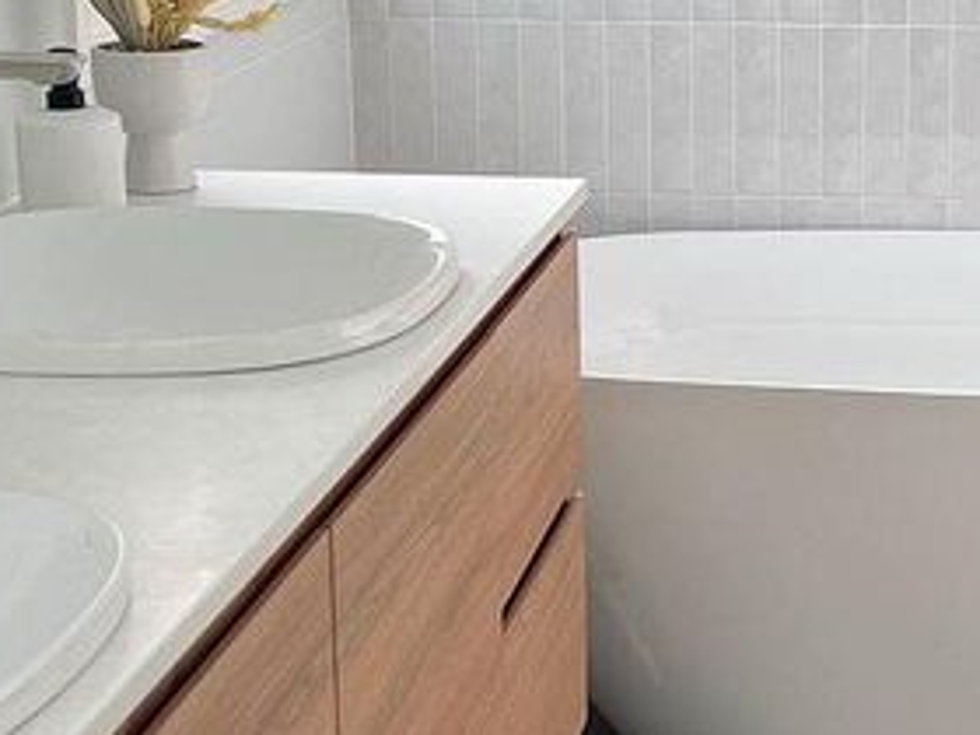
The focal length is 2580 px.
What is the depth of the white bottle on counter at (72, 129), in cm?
232.6
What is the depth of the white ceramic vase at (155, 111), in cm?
250.6
